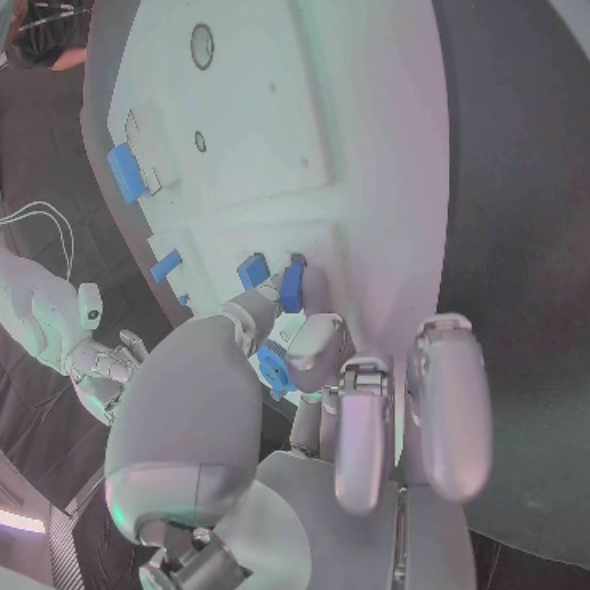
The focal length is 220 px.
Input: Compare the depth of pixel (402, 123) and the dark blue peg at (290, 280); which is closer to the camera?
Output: Pixel (402, 123).
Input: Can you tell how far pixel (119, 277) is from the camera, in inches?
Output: Approximately 35.0 inches.
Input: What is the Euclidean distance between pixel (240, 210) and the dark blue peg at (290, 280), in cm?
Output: Approximately 6.3 centimeters.
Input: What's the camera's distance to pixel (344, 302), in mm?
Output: Approximately 127 millimeters.
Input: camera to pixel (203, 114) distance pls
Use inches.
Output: Approximately 4.5 inches.
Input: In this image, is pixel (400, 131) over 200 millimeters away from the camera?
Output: Nope.
